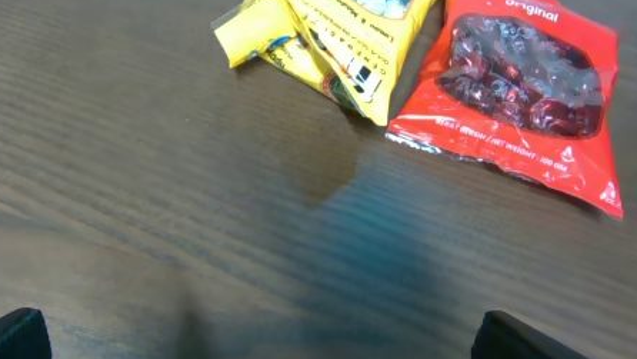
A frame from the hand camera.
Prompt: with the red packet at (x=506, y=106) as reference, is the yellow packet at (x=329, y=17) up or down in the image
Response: up

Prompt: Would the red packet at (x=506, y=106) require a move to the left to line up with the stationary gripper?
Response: yes

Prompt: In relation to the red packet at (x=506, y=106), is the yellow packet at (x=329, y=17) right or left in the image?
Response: left

